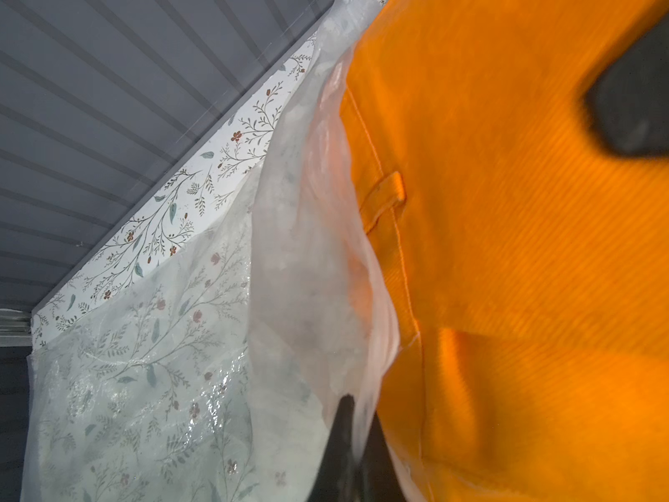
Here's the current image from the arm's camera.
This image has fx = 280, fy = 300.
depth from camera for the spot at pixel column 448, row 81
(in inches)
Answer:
3.3in.
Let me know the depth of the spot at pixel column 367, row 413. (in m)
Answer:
0.084m.
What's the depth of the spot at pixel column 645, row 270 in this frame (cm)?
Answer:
5.2cm.
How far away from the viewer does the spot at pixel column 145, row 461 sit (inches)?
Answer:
14.3in.
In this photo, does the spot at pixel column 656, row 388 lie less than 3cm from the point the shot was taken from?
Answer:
No.
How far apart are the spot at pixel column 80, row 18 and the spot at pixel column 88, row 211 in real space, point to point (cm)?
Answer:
27.9cm.
